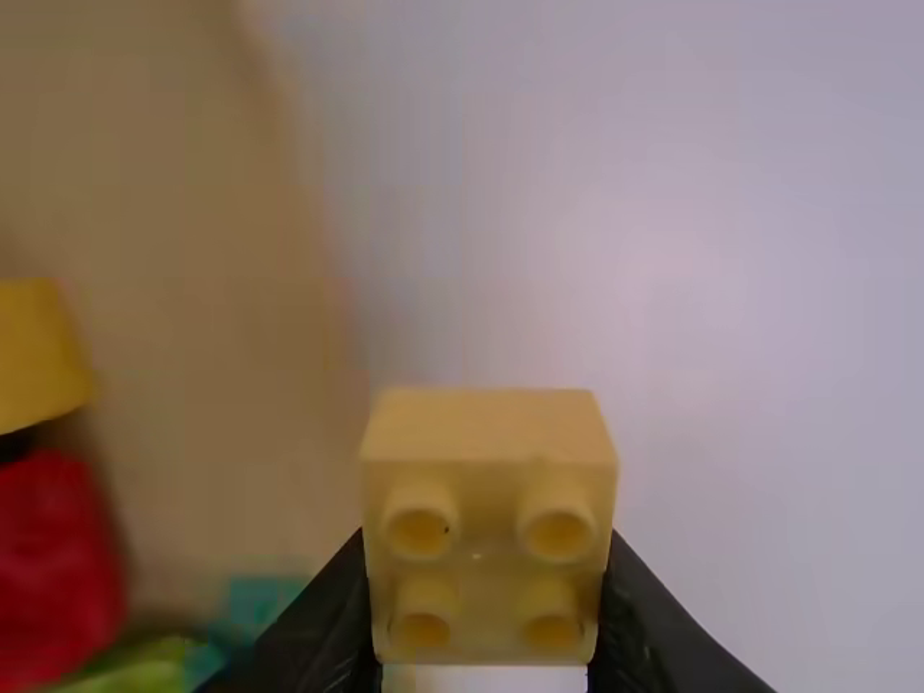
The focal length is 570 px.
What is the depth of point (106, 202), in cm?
13.2
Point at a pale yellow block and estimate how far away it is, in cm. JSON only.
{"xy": [488, 484], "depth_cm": 7.4}
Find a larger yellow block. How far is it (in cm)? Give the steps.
Location: (46, 378)
Opposite edges: (46, 280), (46, 419)
Apparent size = 419 - 280 = 139 px
Physical size: about 3.4 cm
Distance from the camera = focal length * physical size / apparent size = 570 * 3.4 / 139 = 13.9 cm
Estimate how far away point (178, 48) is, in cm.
12.4
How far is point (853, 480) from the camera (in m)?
0.164
